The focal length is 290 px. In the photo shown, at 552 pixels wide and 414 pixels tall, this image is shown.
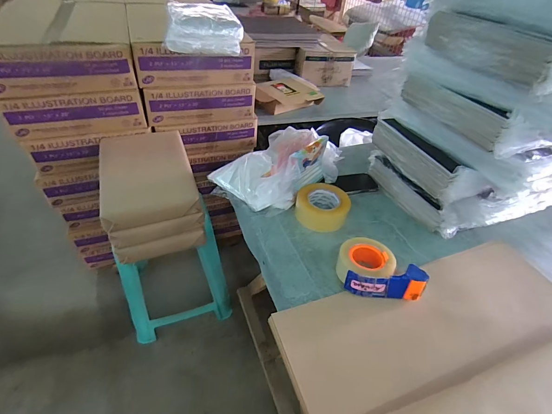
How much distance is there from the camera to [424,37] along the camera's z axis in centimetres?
66.2

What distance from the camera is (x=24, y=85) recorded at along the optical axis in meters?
0.895

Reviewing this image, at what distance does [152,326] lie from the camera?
4.091 feet

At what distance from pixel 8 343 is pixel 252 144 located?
140.7cm

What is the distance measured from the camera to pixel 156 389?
120.7cm

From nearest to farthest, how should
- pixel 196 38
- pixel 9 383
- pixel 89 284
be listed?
pixel 196 38 < pixel 9 383 < pixel 89 284

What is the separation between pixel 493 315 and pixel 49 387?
5.105ft

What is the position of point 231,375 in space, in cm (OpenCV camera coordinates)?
(-19.0, 71.5, 124.1)

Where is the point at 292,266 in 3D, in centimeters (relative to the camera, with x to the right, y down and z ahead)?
(3.7, 12.9, 63.0)

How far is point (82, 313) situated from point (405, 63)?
1.728 m

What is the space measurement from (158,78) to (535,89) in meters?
1.029

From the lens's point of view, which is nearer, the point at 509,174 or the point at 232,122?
the point at 509,174

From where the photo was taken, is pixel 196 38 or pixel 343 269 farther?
pixel 196 38

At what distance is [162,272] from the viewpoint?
1218 millimetres

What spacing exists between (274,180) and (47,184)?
0.897m

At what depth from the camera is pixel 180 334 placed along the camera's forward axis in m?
1.315

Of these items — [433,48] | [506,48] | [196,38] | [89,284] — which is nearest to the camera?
[506,48]

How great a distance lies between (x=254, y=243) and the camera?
2.295 ft

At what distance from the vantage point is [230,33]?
3.123 feet

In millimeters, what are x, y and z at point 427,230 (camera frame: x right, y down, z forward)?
(382, 59, 736)

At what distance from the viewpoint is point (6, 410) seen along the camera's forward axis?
112.4cm

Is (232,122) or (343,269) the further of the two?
(232,122)

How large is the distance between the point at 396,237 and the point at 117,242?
76.8cm
